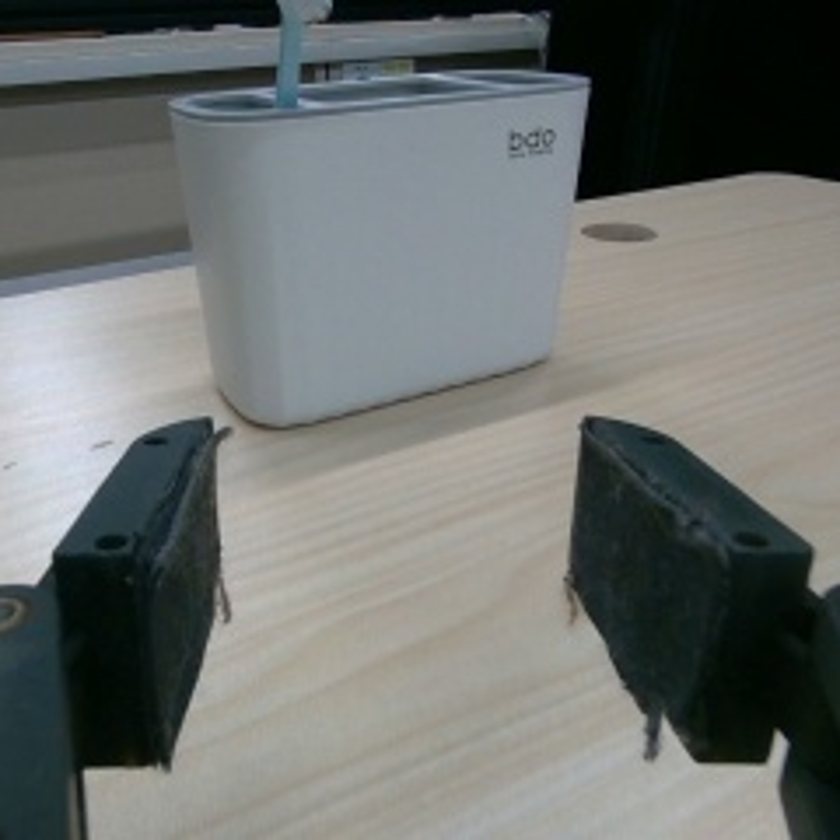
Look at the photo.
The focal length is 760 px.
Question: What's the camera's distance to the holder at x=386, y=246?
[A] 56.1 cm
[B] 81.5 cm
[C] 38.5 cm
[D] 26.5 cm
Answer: D

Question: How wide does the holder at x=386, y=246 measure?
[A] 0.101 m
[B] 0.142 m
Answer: B

